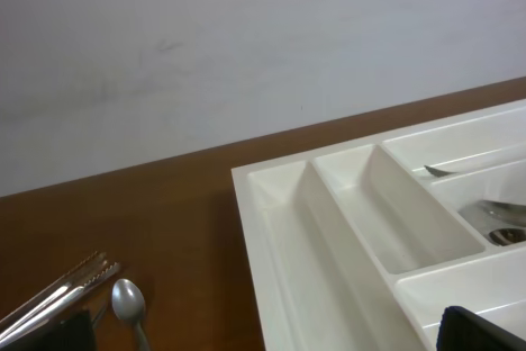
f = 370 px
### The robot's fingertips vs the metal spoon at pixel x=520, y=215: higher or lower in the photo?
Lower.

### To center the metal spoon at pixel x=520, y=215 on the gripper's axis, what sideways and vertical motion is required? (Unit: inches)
9.6 in to the right / 3.8 in down.

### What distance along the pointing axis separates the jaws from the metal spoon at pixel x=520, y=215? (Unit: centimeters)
23.6 cm.

